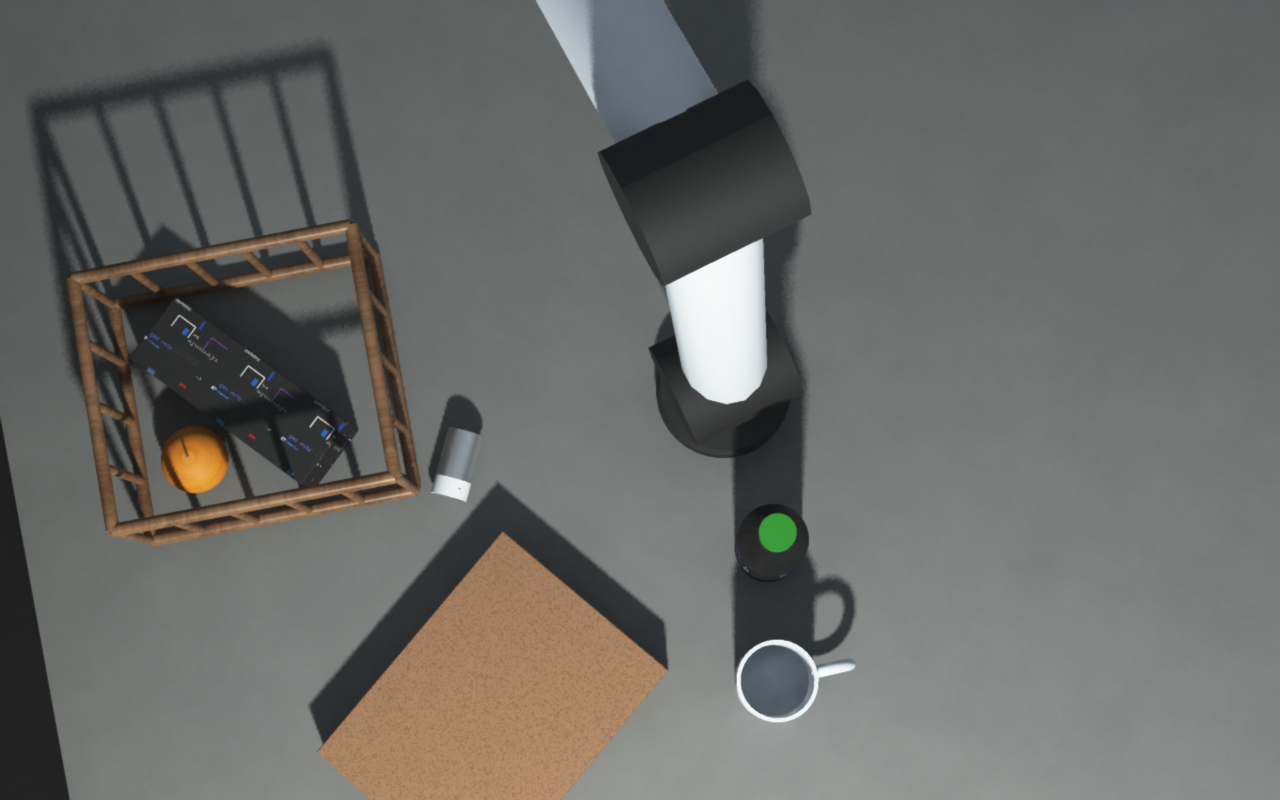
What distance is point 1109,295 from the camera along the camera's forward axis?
6.504 ft

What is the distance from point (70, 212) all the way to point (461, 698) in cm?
58.3

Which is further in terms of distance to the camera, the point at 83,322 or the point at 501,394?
the point at 501,394

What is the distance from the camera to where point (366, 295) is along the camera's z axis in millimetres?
1851

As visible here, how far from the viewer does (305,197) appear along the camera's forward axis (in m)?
2.011

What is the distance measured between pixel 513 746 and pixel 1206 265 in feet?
2.504

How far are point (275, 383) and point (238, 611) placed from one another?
21.4cm

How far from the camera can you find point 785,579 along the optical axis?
6.420 ft

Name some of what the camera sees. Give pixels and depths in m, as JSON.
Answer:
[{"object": "battery", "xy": [457, 464], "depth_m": 1.944}, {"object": "box", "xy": [243, 393], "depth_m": 1.923}]

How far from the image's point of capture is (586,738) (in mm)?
1896

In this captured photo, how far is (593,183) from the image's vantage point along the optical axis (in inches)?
79.00

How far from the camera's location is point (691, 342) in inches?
63.71

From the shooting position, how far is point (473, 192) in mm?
2008

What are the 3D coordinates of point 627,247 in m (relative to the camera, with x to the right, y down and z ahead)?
(-0.012, -0.140, 1.998)

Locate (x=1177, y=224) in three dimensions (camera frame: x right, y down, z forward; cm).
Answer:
(49.2, -16.1, 198.9)

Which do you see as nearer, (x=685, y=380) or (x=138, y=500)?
(x=685, y=380)

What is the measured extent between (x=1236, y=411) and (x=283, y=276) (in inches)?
34.47
